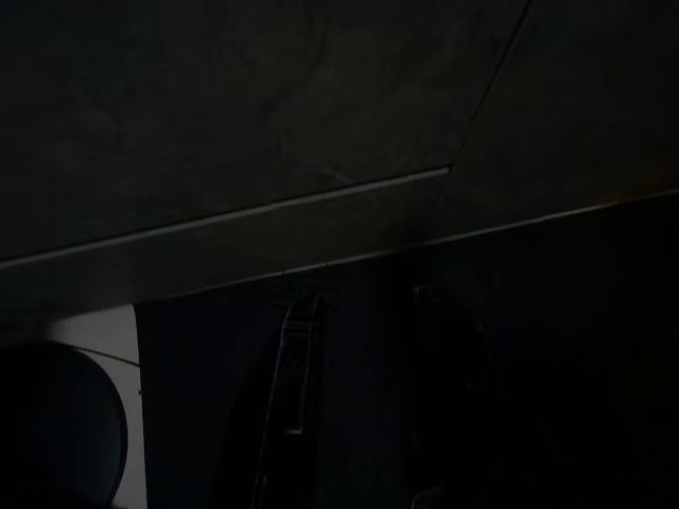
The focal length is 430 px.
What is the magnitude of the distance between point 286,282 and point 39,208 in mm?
395

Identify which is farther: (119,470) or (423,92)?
(119,470)

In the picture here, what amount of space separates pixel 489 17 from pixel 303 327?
0.221m

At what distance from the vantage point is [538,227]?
69.4 centimetres

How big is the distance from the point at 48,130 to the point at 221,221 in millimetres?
181

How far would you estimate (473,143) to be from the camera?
14.39 inches

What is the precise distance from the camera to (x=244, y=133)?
0.936 ft

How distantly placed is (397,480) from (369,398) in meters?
0.120

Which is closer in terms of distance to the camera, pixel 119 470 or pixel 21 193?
pixel 21 193

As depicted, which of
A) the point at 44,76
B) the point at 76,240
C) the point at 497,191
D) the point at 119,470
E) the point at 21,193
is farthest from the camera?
the point at 119,470

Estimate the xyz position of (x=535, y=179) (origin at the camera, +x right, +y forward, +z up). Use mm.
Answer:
(219, 487, 80)

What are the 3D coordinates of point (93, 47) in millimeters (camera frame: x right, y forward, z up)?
(-114, 197, 93)

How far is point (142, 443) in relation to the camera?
636 mm

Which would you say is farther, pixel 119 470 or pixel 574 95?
pixel 119 470

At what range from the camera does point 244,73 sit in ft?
0.765

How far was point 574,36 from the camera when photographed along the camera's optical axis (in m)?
0.259

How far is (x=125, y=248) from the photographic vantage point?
1.407 feet

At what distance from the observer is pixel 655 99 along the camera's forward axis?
0.356 meters

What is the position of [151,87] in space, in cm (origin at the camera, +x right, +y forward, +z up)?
(-10.2, 22.8, 8.7)

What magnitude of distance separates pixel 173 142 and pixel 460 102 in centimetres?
19.7

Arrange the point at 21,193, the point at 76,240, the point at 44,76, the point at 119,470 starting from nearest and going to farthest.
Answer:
1. the point at 44,76
2. the point at 21,193
3. the point at 76,240
4. the point at 119,470

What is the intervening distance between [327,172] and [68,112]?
18.8 centimetres

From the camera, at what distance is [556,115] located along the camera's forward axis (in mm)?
347
